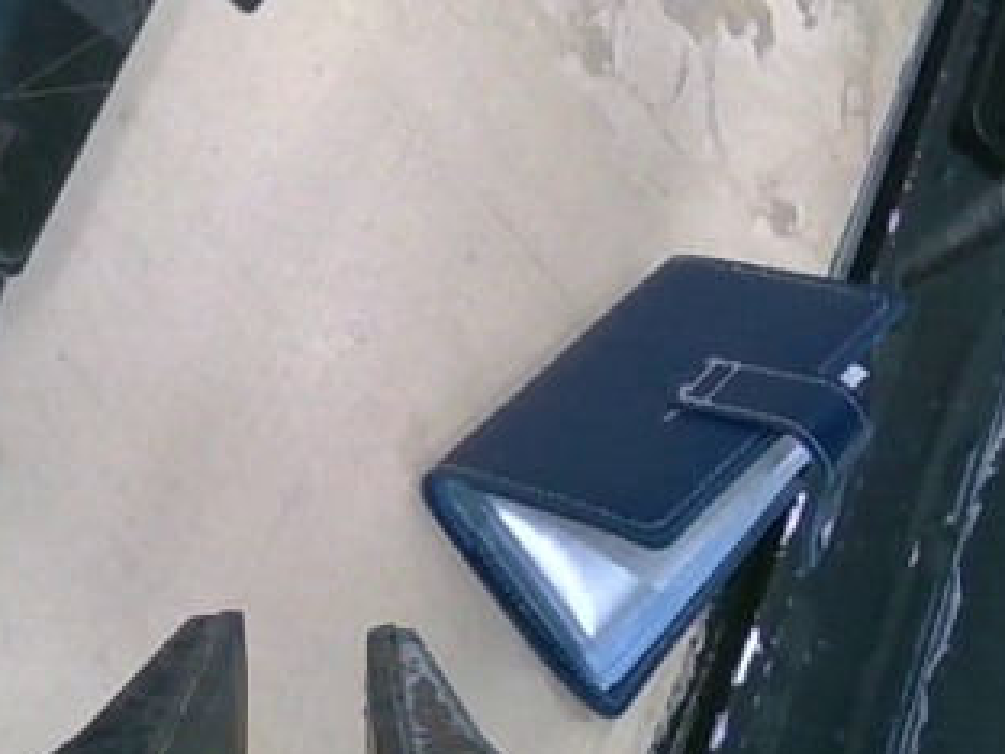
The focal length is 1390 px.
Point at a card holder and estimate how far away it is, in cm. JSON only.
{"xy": [607, 494], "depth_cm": 30.6}
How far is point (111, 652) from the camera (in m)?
0.305
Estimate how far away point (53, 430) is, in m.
0.308
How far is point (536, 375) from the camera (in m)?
0.373
